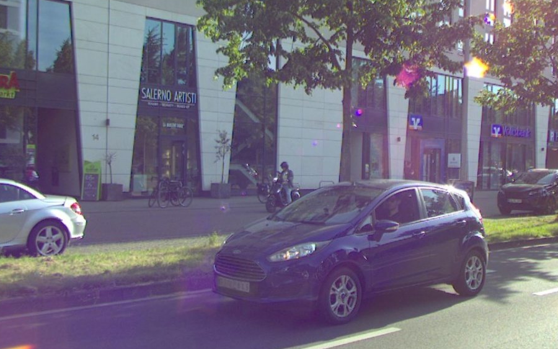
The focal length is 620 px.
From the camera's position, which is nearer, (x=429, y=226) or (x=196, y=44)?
(x=429, y=226)

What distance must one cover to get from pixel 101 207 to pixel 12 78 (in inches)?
214

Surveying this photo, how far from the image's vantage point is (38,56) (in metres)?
21.1

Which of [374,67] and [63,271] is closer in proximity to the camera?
[63,271]

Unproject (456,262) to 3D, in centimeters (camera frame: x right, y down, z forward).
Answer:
(219, 105, 772)

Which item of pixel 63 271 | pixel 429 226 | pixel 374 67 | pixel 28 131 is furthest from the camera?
pixel 28 131

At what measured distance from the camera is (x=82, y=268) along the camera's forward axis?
26.3ft

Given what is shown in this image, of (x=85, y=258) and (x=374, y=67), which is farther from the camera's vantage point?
(x=374, y=67)

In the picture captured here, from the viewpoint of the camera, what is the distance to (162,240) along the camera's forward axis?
1257 centimetres

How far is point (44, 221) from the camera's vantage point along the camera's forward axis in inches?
390

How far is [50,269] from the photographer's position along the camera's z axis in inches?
312

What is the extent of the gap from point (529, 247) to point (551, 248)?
42 cm

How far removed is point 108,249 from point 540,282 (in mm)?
6718

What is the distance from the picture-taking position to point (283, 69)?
11.2 m

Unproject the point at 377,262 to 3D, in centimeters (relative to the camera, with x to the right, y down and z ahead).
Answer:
(106, 92, 671)

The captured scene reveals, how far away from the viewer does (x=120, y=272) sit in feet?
25.9

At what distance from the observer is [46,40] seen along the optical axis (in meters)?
21.4

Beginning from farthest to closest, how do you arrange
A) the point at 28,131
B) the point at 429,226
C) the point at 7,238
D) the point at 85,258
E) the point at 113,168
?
the point at 113,168 > the point at 28,131 > the point at 7,238 > the point at 85,258 > the point at 429,226

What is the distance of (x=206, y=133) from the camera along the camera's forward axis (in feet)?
84.3

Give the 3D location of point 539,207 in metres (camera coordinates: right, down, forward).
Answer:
(9.06, 1.10, 21.68)

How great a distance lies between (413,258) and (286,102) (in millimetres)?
21908

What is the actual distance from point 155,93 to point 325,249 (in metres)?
18.9

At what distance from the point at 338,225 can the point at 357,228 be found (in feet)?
0.75
